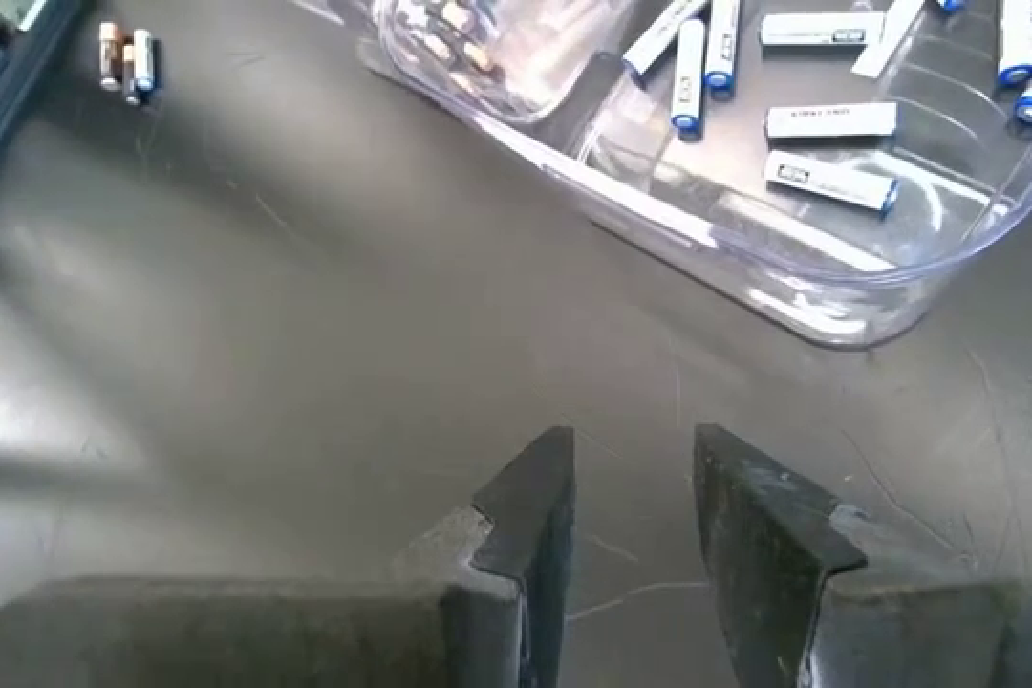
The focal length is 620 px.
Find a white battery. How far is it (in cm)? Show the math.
Location: (801, 172)
Edges: (767, 165), (895, 197)
Size in the image = √((895 - 767)² + (197 - 165)²) = 132 px
Actual size ≈ 4.4 cm
Depth = focal length · actual size / size in the image = 620 · 4.4 / 132 = 20.7 cm
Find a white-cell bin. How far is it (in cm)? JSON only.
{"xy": [839, 268], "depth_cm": 21.2}
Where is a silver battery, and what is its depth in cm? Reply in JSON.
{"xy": [690, 39], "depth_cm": 24.3}
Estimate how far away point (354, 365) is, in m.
0.292
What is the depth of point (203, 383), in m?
0.332
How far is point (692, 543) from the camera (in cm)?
21.5
